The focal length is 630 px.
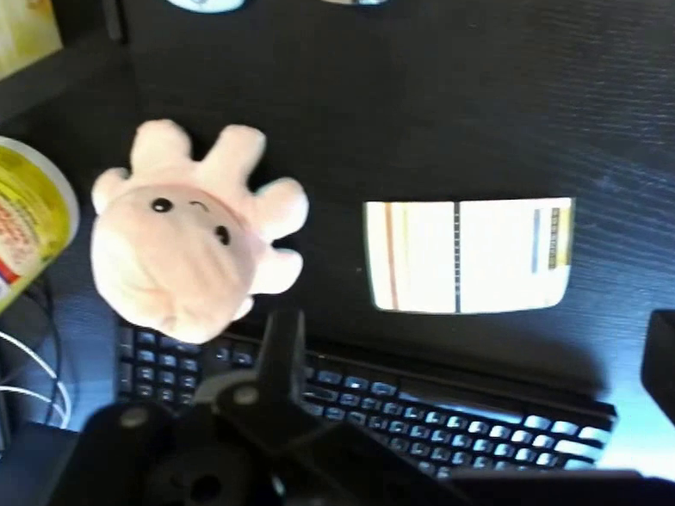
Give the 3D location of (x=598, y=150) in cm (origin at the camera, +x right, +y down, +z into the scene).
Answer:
(17.9, -7.0, 42.8)

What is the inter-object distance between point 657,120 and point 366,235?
8.48 inches

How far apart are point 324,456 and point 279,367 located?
0.132 ft

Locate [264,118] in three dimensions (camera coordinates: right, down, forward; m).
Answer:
(-0.051, -0.095, 0.452)

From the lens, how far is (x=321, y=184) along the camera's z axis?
0.47 metres

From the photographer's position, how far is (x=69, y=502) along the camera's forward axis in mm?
88

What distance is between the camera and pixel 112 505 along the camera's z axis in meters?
0.09

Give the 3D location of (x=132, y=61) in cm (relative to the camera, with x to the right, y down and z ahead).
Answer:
(-14.1, -13.1, 44.4)

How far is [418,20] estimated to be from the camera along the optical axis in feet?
1.32

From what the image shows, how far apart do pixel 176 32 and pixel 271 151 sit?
10.0 cm

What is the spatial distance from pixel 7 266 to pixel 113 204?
8.2 centimetres

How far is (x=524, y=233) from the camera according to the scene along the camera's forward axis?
1.506ft

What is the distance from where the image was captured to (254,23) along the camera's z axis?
0.42 metres

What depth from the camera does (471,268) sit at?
0.48 metres

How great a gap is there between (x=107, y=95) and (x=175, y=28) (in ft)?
0.25

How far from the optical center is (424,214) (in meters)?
0.47

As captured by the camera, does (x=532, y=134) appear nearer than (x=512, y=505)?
No

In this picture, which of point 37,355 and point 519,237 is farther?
point 37,355

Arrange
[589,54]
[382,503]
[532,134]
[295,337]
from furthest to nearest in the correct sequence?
[532,134] > [589,54] > [295,337] > [382,503]

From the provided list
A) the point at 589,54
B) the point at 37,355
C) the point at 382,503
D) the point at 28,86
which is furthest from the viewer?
the point at 37,355

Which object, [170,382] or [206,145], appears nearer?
[206,145]

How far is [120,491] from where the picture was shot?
9.0 centimetres

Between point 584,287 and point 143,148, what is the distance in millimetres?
345
